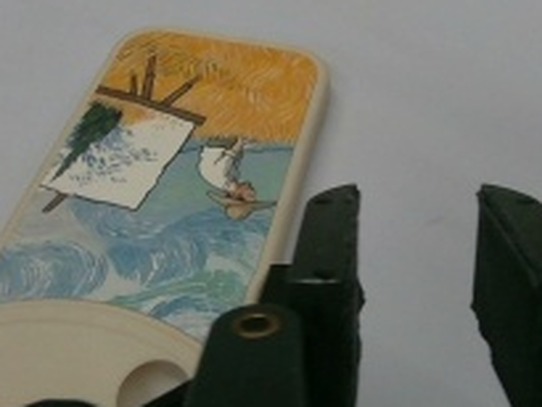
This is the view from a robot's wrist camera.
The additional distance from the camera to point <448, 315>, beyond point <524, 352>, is 0.092 m.
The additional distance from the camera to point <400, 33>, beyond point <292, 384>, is 0.166 m.
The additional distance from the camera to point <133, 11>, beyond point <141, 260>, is 0.072 m.
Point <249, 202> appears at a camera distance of 0.180 m.
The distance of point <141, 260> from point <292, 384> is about 0.119 m.
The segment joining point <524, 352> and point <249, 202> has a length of 0.115 m.
